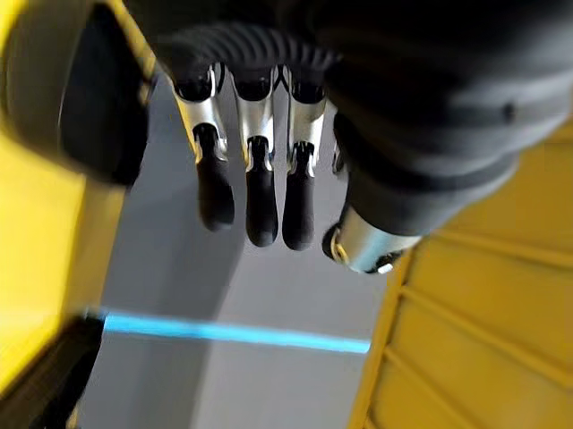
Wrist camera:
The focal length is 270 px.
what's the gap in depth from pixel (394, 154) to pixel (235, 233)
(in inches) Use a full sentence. Along the optical axis, pixel (235, 233) is offset behind pixel (394, 154) by 27.7in.
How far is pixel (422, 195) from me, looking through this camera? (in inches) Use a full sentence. Pixel (422, 195) lies at roughly 2.7in from the camera.
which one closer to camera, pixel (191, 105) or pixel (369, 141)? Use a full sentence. Of pixel (191, 105) and pixel (369, 141), the one in front from the camera's view is pixel (369, 141).
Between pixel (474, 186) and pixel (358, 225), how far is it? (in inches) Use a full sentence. The distance separating pixel (358, 225) and pixel (474, 186) is roughly 1.5in.
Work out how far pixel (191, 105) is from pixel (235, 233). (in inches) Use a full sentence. The actual distance between pixel (191, 105) and pixel (235, 233) is close to 26.3in.
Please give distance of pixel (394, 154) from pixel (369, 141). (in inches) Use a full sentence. Pixel (369, 141) lies at a distance from pixel (394, 154) of about 0.3in.
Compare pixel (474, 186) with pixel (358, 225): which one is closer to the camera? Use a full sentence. Of pixel (474, 186) and pixel (358, 225), the lower depth value goes to pixel (474, 186).
